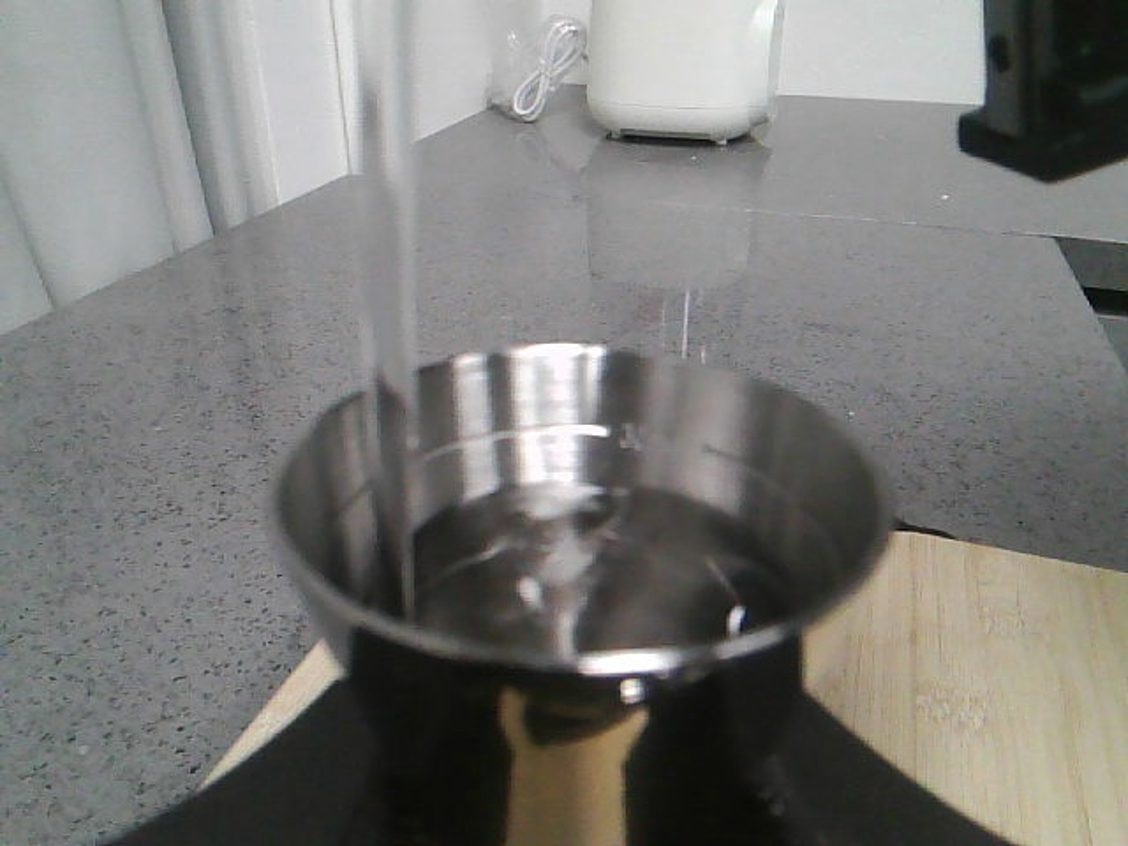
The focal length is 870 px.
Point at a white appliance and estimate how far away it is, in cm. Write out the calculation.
Pixel: (679, 69)
Endpoints: (589, 71), (776, 71)
Span in pixels = 776 - 589 = 187 px
True span ≈ 20.9 cm
Distance from the camera = focal length · true span / span in pixels = 870 · 20.9 / 187 = 97.2 cm
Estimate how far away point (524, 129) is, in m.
1.05
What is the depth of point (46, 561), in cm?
33.7
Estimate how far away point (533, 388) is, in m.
0.14
